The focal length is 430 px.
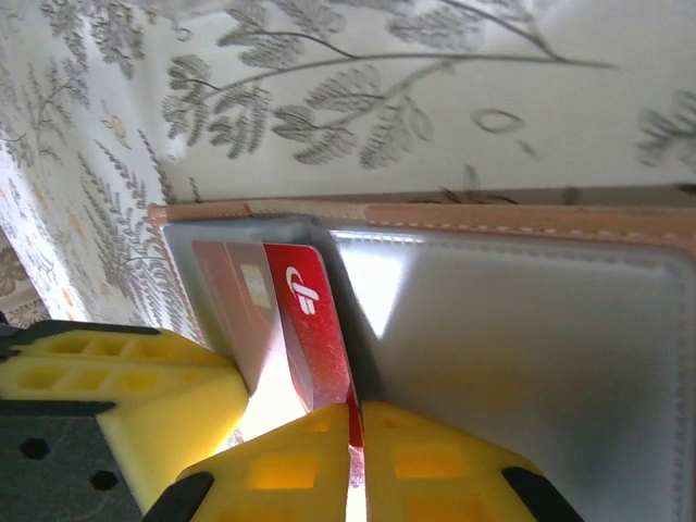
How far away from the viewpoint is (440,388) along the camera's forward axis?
0.080 meters

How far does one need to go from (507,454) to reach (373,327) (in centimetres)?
3.2

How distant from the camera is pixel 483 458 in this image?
65 mm

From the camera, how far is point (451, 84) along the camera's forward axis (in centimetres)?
6.1

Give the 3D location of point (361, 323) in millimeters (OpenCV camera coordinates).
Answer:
(2, 13, 87)

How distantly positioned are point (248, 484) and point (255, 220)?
5.8 cm

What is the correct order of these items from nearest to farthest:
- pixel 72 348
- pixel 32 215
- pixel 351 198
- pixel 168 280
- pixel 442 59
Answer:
pixel 442 59, pixel 351 198, pixel 72 348, pixel 168 280, pixel 32 215

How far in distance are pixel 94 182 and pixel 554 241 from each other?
0.637 feet

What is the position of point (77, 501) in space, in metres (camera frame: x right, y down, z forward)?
(-0.067, 0.059, 0.103)

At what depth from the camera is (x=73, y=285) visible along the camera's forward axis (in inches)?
12.90

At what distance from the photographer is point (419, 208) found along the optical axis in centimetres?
7.1

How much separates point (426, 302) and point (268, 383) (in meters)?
0.065

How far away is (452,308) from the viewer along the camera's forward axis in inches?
2.78

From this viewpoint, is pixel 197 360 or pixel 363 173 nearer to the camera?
pixel 363 173

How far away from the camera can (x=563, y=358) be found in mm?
61

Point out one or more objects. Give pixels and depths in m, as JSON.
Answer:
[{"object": "red card", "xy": [310, 337], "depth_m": 0.093}]

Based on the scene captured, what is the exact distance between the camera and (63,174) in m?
0.214

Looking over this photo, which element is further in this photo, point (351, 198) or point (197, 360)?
point (197, 360)
